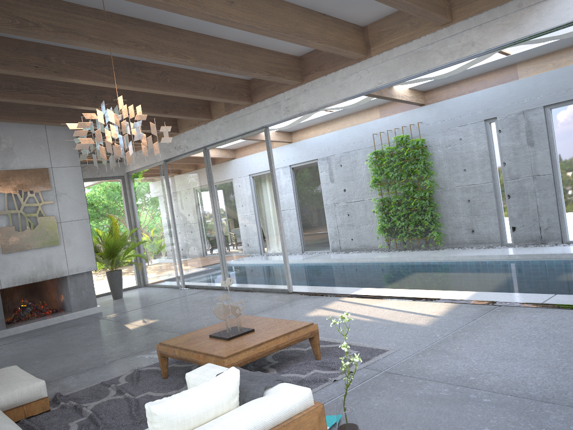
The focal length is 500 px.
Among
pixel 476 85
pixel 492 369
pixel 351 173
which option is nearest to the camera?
pixel 492 369

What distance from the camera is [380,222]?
11.4 meters

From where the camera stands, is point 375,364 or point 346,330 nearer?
point 375,364

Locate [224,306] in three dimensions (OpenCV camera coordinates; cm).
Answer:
(-56, 83, 450)

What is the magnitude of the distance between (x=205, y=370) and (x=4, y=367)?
426cm

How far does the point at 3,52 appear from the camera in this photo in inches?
221

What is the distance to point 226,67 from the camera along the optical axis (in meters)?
6.23

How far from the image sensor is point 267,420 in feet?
7.60

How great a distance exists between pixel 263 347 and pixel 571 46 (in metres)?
7.77

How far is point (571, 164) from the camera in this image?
8661mm

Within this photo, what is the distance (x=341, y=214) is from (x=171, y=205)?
14.4ft

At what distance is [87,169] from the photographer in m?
11.2

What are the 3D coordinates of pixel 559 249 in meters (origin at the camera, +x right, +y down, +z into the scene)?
(4.58, 0.59, 8.31)

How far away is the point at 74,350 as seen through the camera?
20.8 ft

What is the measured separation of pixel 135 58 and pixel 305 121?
6.41 m

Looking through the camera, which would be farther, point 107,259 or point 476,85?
point 107,259

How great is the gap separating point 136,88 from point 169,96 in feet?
5.44

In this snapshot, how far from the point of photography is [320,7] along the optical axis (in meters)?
5.59

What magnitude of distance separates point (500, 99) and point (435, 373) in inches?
279

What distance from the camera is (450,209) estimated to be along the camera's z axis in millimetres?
10368

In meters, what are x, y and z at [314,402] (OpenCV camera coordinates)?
(0.14, 0.97, 2.56)

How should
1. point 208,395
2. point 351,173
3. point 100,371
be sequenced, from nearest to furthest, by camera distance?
1. point 208,395
2. point 100,371
3. point 351,173

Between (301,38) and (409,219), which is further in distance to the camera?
(409,219)
